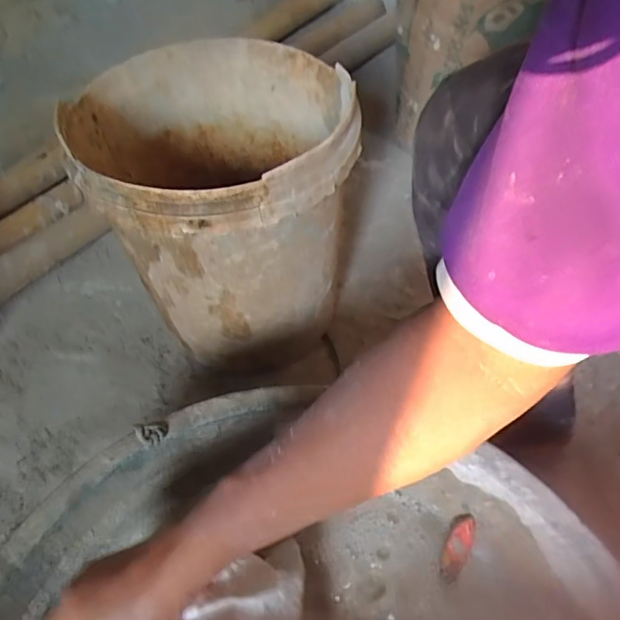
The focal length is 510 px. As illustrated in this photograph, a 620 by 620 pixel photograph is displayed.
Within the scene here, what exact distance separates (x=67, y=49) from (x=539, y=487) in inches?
37.09

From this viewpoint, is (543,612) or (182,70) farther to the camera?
(182,70)

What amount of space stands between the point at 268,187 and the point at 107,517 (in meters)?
0.330

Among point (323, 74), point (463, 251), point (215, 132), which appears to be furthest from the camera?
point (215, 132)

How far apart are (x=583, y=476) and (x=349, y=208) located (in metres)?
0.546

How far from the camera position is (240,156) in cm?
73.7

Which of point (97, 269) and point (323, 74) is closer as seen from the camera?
point (323, 74)

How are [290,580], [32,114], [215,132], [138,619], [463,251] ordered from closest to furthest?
[463,251] → [138,619] → [290,580] → [215,132] → [32,114]

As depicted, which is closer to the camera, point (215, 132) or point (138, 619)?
point (138, 619)

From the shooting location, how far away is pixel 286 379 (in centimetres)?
76.4

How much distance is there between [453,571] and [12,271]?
71.7 cm

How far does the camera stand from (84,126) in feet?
1.852

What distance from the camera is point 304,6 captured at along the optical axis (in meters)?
1.257

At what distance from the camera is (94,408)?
69.7 centimetres

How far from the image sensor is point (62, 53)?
2.842 feet

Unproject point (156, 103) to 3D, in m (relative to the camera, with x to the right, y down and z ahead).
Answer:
(-0.195, -0.262, 0.649)

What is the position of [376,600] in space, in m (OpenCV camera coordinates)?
(0.061, 0.266, 0.471)

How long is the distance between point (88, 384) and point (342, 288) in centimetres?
40.0

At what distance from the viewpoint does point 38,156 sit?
87.6 centimetres

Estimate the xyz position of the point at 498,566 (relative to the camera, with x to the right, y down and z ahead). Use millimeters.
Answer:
(175, 237, 475)

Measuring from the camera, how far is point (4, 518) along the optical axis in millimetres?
618

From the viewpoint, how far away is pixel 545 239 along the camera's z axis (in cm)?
23.2
